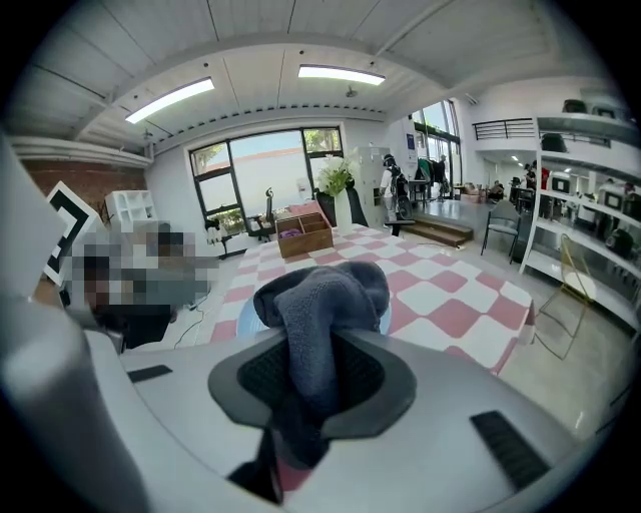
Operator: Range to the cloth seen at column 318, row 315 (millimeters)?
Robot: 90
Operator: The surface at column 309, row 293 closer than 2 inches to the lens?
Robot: no
